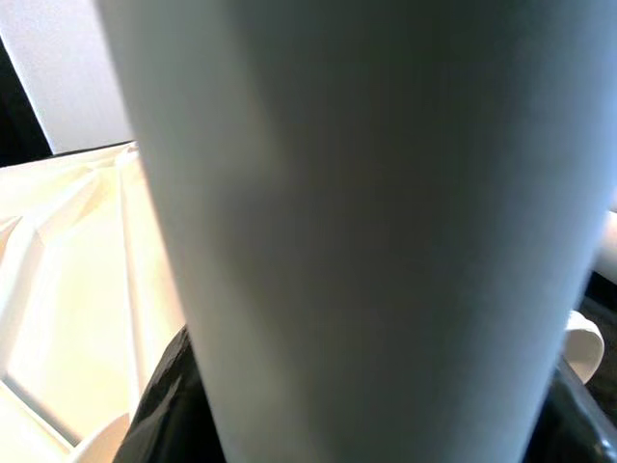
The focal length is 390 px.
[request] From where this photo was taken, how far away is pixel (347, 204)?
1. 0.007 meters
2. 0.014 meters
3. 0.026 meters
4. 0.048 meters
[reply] 4
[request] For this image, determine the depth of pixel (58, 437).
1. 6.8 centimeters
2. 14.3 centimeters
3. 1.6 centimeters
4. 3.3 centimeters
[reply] 2
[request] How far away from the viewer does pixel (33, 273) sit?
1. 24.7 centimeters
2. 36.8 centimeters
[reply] 1
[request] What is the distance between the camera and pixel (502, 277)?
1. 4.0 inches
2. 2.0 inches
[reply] 2
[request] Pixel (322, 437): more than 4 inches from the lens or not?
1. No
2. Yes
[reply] 1
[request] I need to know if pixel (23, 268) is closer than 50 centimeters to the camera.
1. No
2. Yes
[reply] 2
